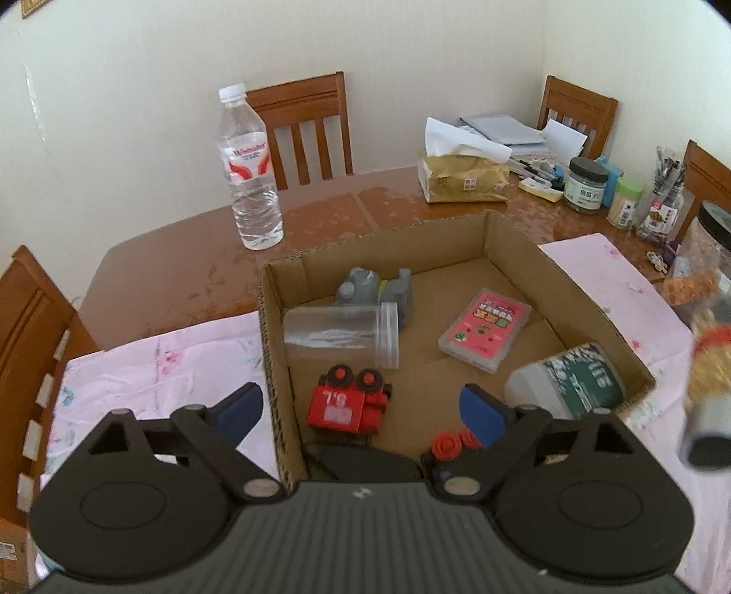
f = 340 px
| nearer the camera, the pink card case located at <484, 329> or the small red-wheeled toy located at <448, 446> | The small red-wheeled toy. |
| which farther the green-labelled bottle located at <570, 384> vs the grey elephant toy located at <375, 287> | The grey elephant toy. |
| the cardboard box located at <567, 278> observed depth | 9.8 inches. |
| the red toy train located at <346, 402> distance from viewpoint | 8.8 inches. |
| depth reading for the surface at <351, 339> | 10.0 inches. |
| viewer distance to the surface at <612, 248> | 15.3 inches. |
